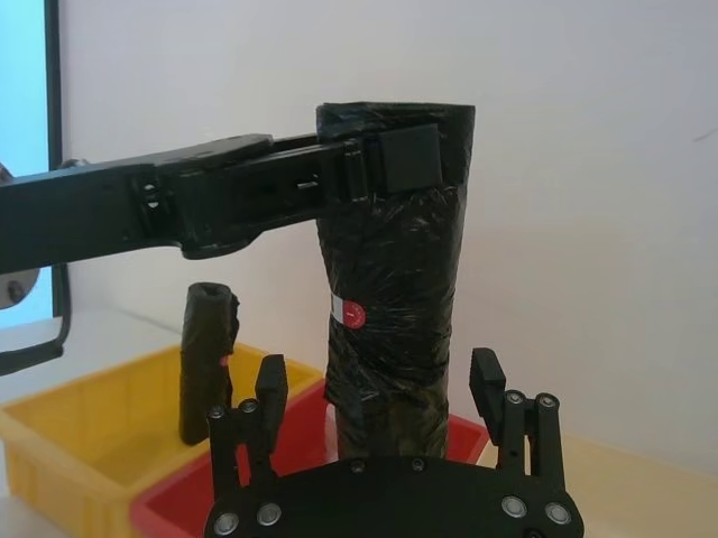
the surface at (393, 117) depth estimate (cm)	13.4
the surface at (530, 392) camera depth (cm)	46.1
the surface at (148, 237) vs the surface at (80, 363) farther	surface at (80, 363)
